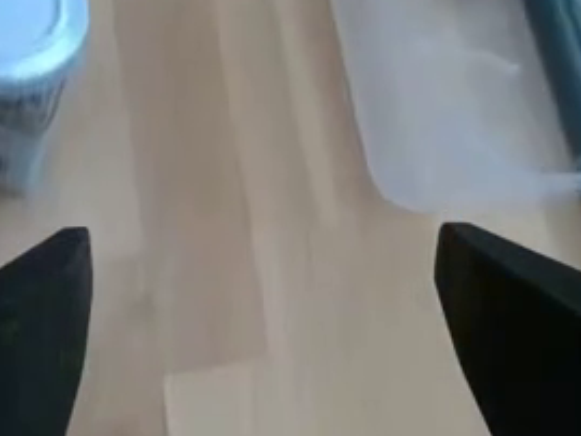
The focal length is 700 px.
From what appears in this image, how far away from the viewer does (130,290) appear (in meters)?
0.28

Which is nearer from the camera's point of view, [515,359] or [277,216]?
[515,359]

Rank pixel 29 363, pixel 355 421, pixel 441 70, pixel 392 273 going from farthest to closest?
pixel 441 70, pixel 392 273, pixel 355 421, pixel 29 363

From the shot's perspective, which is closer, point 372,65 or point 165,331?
point 165,331

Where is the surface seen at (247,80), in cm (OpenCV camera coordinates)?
(-2.0, -6.3, 32.2)

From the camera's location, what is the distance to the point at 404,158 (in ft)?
1.14

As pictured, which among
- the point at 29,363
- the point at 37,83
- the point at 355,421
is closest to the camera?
the point at 29,363

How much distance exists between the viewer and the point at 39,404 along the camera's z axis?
8.2 cm

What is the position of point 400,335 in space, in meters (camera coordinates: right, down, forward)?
(0.047, 0.051, 0.326)

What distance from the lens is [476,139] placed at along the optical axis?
1.211ft

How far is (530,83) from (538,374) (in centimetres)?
33.5

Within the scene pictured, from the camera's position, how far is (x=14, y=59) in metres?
0.17

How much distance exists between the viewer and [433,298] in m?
0.34

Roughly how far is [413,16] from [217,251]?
170 mm

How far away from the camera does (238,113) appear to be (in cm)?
31.6

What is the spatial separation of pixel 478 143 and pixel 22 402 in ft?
1.06

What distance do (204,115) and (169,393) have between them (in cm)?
11.9

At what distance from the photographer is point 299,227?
1.037ft

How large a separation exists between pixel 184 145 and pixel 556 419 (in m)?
0.23

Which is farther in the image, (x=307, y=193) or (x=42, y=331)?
(x=307, y=193)

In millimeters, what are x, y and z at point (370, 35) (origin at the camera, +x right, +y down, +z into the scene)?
(40, -92, 357)

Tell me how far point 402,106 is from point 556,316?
28.1 centimetres

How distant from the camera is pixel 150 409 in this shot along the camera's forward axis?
27.0 centimetres
